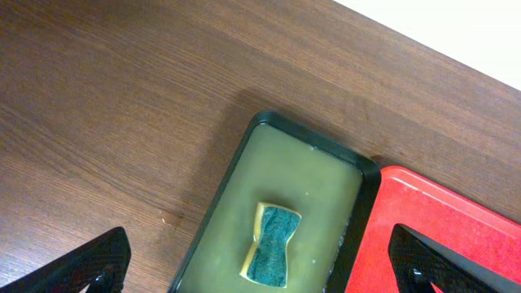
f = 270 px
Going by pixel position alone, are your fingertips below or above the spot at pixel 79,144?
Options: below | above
below

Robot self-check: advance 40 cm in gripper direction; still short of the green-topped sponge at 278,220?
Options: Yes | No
No

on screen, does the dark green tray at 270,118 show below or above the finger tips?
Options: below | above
above

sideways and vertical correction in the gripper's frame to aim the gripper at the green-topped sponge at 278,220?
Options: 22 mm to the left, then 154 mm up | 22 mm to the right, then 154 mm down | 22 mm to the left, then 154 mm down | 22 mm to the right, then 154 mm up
22 mm to the right, then 154 mm down

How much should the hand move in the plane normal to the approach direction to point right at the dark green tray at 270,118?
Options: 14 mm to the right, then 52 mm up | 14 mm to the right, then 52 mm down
14 mm to the right, then 52 mm down

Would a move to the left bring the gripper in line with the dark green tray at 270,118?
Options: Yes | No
No

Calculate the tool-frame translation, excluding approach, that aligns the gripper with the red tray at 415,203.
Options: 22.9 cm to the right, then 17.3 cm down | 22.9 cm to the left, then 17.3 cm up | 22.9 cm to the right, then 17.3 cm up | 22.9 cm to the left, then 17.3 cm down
22.9 cm to the right, then 17.3 cm down

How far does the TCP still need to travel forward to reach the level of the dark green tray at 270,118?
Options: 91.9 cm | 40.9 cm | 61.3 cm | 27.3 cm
27.3 cm

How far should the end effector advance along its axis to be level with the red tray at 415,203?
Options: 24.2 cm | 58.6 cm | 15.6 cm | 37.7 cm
24.2 cm

